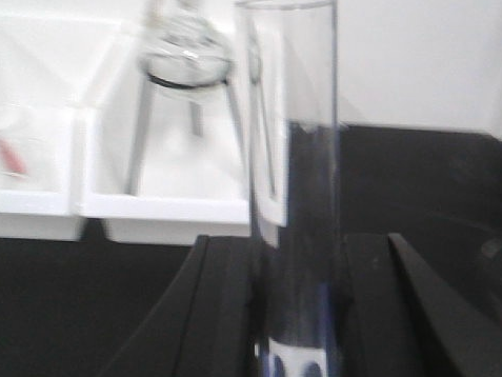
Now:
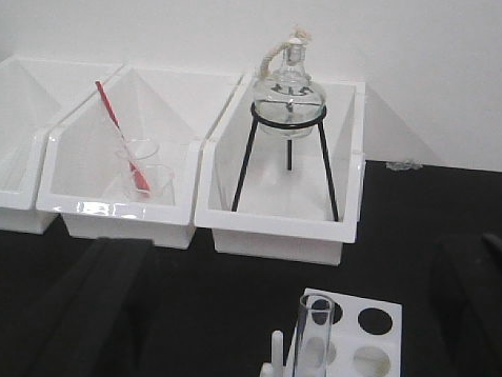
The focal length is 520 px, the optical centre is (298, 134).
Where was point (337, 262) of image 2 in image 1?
hidden
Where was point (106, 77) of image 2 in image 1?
out of view
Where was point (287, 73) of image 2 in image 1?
[183, 19]
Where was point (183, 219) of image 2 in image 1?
[61, 209]
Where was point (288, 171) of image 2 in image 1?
[197, 136]
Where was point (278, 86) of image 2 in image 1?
[172, 37]
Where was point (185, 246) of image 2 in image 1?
[69, 239]
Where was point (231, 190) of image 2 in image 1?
[123, 165]
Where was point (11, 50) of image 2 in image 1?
out of view
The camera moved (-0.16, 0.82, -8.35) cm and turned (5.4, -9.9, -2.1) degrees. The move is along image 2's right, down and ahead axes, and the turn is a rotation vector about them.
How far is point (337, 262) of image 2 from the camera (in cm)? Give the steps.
In image 1: hidden, so can't triangulate
Estimated depth ~ 52.9 cm
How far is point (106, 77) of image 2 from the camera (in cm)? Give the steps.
In image 1: out of view, so can't triangulate
Estimated depth ~ 65.3 cm
